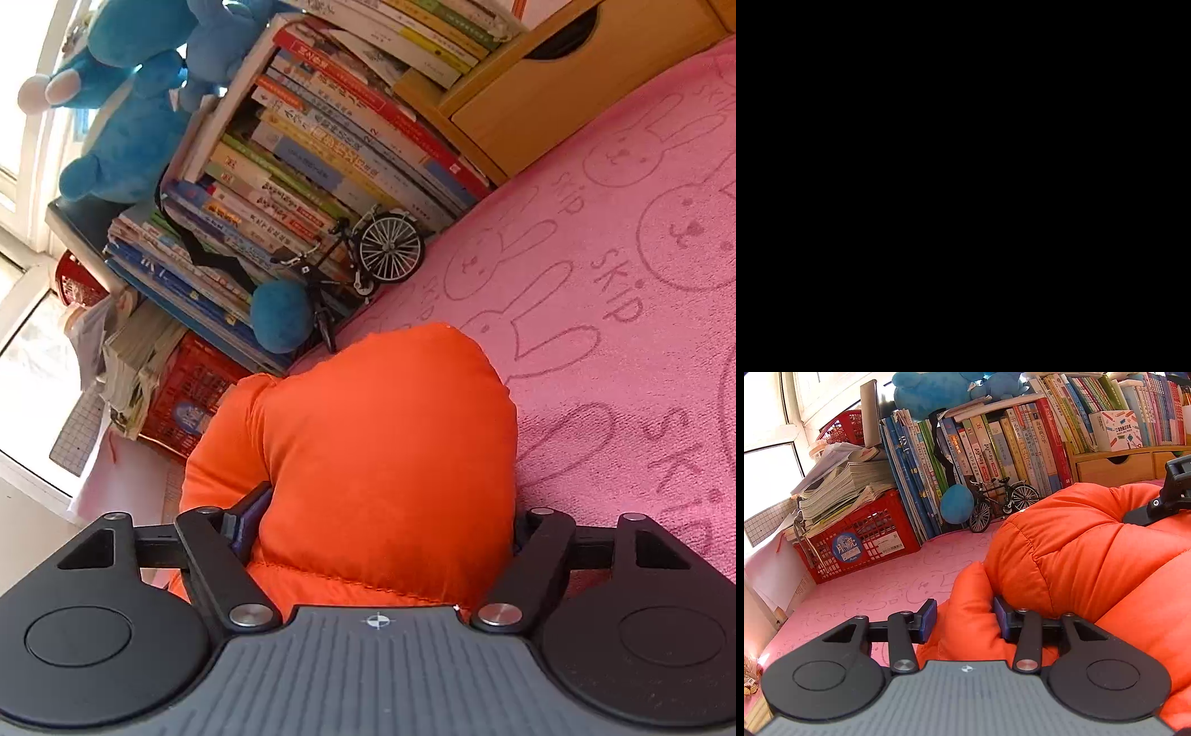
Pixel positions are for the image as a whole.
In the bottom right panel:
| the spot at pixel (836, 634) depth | 2.9 in |
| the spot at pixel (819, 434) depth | 20.8 in |
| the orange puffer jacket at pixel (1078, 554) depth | 4.2 in |
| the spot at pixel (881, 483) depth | 15.0 in |
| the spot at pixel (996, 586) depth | 5.9 in |
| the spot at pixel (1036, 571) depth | 4.9 in |
